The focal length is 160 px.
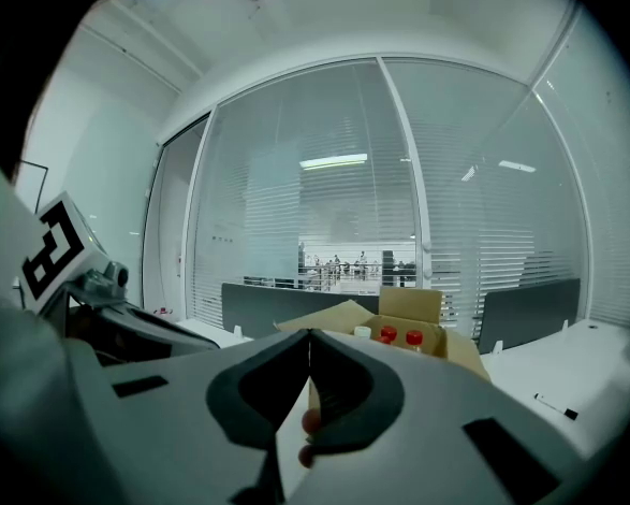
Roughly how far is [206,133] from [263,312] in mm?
1315

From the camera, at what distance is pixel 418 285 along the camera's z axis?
0.54 metres

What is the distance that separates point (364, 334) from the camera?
0.29 m

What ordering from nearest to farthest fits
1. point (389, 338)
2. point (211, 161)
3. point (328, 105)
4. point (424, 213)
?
point (389, 338), point (424, 213), point (328, 105), point (211, 161)

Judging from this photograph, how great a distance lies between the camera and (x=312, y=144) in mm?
691

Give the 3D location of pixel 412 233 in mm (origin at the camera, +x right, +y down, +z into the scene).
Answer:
(371, -70, 563)

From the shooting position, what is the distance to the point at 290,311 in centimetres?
61.7

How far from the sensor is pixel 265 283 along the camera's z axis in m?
0.74

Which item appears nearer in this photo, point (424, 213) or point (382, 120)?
point (424, 213)

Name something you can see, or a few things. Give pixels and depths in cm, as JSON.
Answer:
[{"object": "box", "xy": [436, 304], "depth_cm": 34.7}]

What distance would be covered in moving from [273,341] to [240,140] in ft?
3.70

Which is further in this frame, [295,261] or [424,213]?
[295,261]

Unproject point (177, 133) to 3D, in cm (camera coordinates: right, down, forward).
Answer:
(-141.0, -122.9, 111.5)

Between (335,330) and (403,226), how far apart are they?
1.532 feet

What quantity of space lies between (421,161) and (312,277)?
25.98 inches

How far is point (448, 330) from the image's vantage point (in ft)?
0.99

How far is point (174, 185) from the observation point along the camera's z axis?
1.64 m

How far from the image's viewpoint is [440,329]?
330 mm
